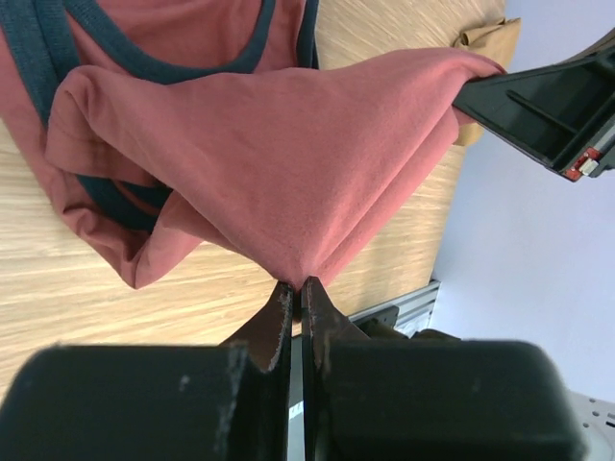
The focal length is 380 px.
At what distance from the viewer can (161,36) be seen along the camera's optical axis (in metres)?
0.243

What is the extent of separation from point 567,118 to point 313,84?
0.536 feet

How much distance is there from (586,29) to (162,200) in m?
0.761

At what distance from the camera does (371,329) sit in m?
0.577

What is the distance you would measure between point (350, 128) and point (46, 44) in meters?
0.167

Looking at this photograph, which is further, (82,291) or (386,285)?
(386,285)

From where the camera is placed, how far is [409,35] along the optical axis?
0.468 m

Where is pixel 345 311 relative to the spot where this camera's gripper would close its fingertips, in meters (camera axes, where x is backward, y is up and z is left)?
(-0.399, -0.096, -0.057)

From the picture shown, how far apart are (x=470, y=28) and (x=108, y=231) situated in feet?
2.030

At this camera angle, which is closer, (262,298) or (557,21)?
(262,298)

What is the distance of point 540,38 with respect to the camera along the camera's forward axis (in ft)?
2.217

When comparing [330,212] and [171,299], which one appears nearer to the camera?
[330,212]

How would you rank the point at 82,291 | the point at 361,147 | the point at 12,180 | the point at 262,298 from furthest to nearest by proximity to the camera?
1. the point at 262,298
2. the point at 82,291
3. the point at 12,180
4. the point at 361,147

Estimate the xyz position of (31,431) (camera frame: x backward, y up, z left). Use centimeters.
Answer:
(-2.9, -1.5, 2.1)

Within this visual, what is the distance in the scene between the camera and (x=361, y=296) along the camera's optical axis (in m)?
0.572

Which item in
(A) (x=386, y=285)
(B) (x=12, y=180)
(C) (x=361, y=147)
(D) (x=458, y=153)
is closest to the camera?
(C) (x=361, y=147)

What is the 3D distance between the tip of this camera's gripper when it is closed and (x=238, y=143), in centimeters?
7.0

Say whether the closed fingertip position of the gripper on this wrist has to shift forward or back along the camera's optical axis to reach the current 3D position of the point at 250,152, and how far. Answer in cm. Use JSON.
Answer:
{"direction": "forward", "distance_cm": 2.0}

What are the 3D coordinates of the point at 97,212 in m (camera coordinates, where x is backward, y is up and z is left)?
(-0.233, 0.012, 0.131)

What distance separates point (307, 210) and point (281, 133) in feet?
0.162

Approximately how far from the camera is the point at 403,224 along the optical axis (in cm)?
61.2

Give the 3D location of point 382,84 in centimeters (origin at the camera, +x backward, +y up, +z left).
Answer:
(-19.6, 7.7, -3.9)

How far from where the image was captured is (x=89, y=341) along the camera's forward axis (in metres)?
0.268

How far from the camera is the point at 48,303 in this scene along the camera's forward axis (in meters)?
0.239

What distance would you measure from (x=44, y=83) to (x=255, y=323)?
0.196 meters

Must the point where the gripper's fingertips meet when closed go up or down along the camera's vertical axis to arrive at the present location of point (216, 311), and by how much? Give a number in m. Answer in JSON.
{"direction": "down", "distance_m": 0.056}

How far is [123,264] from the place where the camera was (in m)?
0.232
